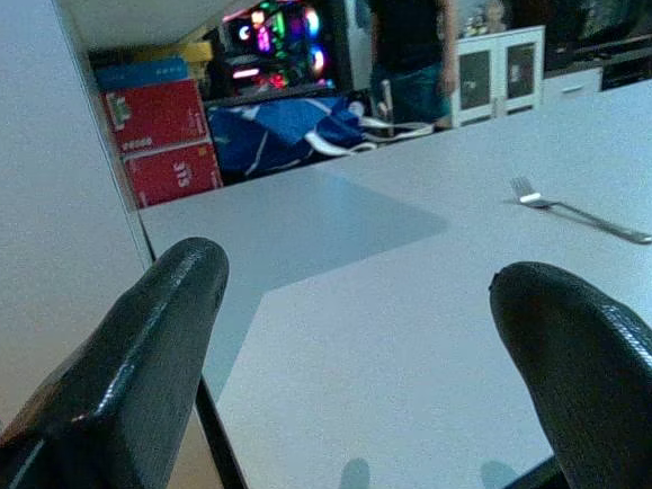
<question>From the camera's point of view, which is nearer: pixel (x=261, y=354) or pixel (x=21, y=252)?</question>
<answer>The nearer to the camera, of pixel (x=261, y=354) and pixel (x=21, y=252), is pixel (x=21, y=252).</answer>
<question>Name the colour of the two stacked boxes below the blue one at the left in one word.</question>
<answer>Red</answer>
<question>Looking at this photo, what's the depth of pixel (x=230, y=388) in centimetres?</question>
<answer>The estimated depth of pixel (x=230, y=388) from the camera is 32.8 centimetres.</answer>
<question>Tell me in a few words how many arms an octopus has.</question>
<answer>Eight arms</answer>
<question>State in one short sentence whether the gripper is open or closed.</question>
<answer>The gripper is open.</answer>
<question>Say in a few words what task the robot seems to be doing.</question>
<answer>Reaching to pick up a fork</answer>
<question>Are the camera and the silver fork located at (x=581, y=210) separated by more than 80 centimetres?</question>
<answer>nope</answer>
